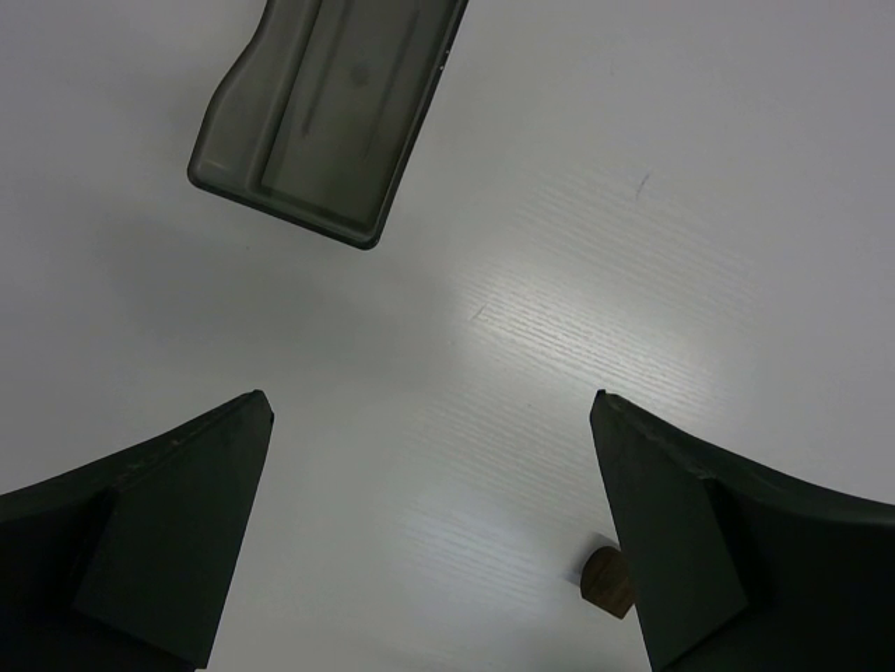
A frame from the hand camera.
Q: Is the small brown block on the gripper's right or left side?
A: right
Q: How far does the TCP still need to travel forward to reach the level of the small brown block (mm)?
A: 9
